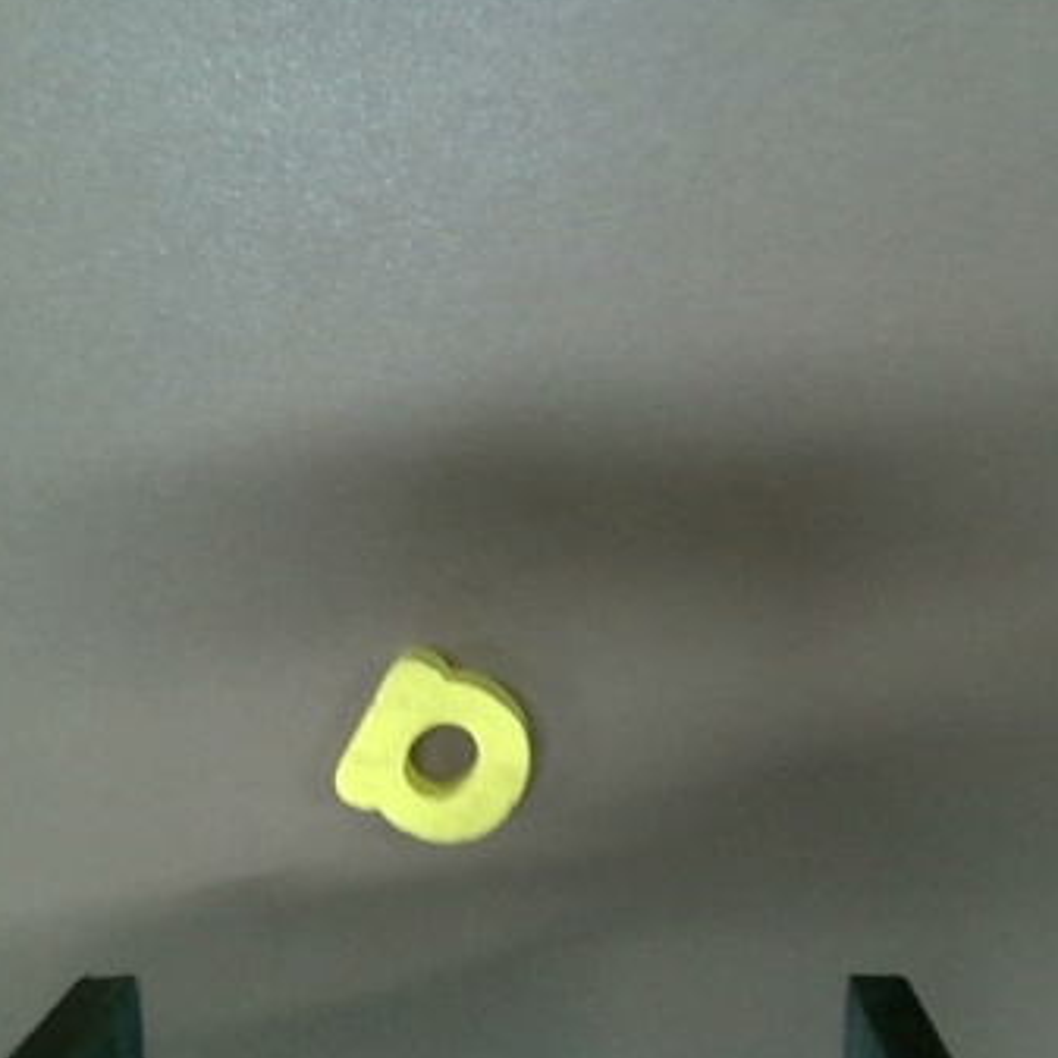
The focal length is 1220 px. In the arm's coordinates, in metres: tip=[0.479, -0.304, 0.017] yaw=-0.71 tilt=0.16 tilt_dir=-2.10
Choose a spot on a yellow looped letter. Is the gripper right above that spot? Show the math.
Yellow looped letter: at (431, 748)
Where the gripper would land: (500, 905)
Offset right in the picture ≈ -0.009 m
Offset up in the picture ≈ 0.026 m
Picture right, in the arm's axes = (cos(yaw), sin(yaw)) = (cos(-0.71), sin(-0.71)) = (0.758, -0.652)
Picture up, in the arm's axes = (-sin(yaw), cos(yaw)) = (0.652, 0.758)
Move = offset right × picture right + offset up × picture up = -0.009 × (0.758, -0.652) + 0.026 × (0.652, 0.758) = (0.010, 0.026) m
New position = tip + move = (0.479, -0.304) + (0.010, 0.026) = (0.489, -0.278) m
Distance to move = √(0.010² + 0.026²) = 0.028 m
Lined up (within 0.02 m)? 0.028 ≥ 0.02, so no
